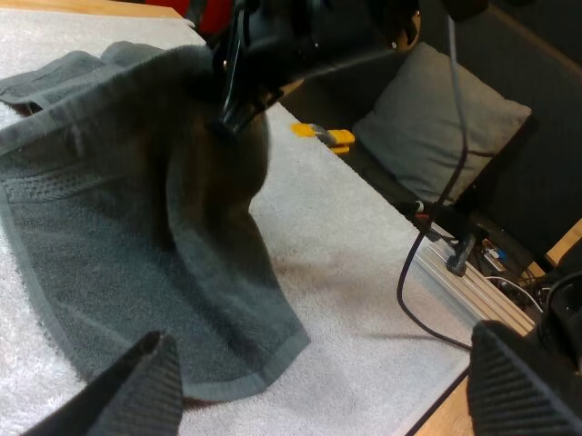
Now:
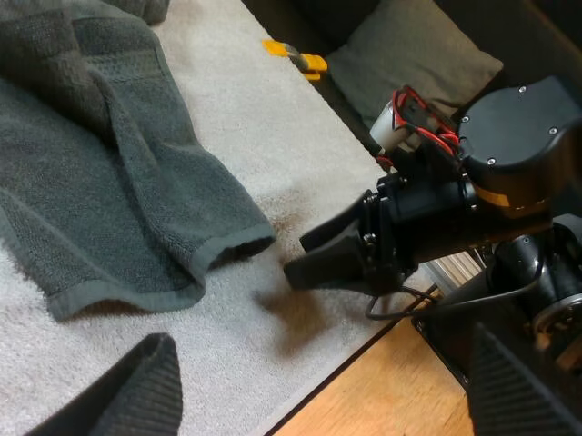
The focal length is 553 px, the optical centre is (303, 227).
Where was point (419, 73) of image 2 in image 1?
[447, 128]
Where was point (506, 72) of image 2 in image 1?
[535, 117]
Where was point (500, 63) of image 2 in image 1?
[528, 108]
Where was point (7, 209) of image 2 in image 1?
[67, 321]
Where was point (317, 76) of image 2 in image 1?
[346, 149]
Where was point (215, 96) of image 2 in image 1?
hidden
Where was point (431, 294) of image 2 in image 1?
hidden
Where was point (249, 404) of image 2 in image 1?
out of view
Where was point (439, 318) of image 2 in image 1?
hidden
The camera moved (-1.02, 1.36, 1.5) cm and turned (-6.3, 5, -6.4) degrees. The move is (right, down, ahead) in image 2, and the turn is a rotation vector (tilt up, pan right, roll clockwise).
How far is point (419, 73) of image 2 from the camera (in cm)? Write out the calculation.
In image 1: (447, 128)
Lens distortion: small
With the camera's turn undone = (447, 128) rotated by (6.3, -5, 6.4) degrees = (413, 81)
Parallax in y = 81 - 73 = 8 px, too small to triangulate
Estimated depth ≈ 122.0 cm
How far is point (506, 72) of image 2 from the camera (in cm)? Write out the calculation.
In image 1: (535, 117)
Lens distortion: small
With the camera's turn undone = (535, 117) rotated by (6.3, -5, 6.4) degrees = (499, 81)
Parallax in y = 81 - 72 = 9 px, too small to triangulate
Estimated depth ≈ 119.8 cm
